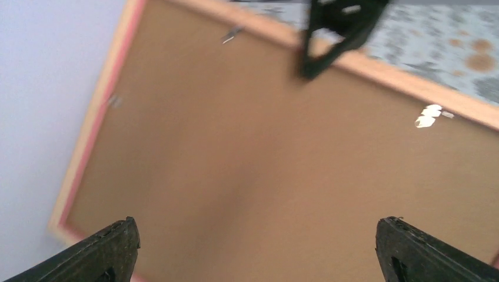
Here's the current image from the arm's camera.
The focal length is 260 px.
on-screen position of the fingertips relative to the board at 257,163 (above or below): below
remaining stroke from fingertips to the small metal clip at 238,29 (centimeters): 21.5
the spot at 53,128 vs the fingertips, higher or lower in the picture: higher
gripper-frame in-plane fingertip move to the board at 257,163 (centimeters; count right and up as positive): 0.3, -6.3
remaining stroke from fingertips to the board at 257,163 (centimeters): 16.0
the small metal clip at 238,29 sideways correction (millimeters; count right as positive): -18
